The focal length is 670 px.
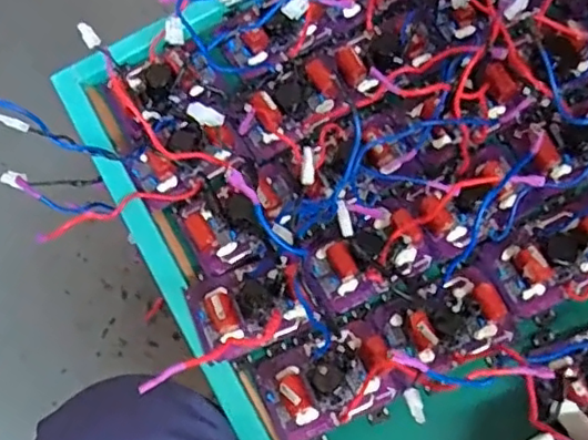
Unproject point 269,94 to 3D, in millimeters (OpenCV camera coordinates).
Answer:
(-21, -106, 561)

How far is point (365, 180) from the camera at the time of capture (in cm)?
55.2

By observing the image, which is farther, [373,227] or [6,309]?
[6,309]

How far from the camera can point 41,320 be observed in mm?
1006

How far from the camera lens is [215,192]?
1.793 feet

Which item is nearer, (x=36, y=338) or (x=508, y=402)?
(x=508, y=402)

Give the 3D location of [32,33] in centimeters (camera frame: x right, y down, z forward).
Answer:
(-46.2, -33.0, 117.0)

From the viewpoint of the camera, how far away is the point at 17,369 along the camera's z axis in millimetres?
994

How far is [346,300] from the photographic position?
525 millimetres

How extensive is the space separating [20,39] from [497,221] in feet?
3.127

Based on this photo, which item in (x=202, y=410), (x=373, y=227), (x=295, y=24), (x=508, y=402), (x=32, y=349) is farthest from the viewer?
(x=32, y=349)

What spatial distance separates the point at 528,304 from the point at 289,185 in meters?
0.212

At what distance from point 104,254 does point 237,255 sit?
544mm

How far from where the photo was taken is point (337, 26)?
608mm

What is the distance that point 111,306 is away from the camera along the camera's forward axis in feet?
3.345

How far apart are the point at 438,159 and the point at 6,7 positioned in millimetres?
937

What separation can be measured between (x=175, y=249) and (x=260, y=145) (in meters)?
0.114

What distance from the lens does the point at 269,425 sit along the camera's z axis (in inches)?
19.66

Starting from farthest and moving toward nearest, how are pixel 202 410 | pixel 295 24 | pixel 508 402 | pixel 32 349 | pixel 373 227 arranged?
pixel 32 349 → pixel 295 24 → pixel 373 227 → pixel 508 402 → pixel 202 410

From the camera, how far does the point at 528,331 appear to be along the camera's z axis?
0.514 metres

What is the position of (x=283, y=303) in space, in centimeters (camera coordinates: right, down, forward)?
(-0.8, 6.5, 51.8)

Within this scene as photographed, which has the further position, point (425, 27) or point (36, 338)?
point (36, 338)

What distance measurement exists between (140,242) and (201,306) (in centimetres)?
7.7
